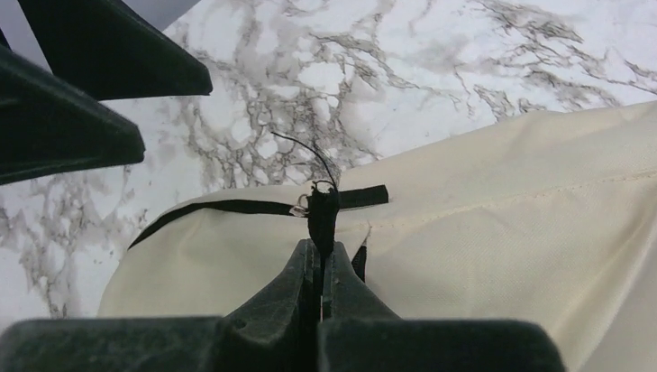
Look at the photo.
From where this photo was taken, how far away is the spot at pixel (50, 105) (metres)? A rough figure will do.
The depth is 0.12 m.
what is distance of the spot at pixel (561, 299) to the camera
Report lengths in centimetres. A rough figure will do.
It's roughly 17 cm from the lens.
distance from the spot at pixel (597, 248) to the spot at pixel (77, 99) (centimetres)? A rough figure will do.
21 cm or so.
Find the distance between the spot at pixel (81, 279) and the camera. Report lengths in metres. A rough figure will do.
About 0.40 m.
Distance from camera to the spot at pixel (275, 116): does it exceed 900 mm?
no
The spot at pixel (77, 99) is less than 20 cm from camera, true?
yes
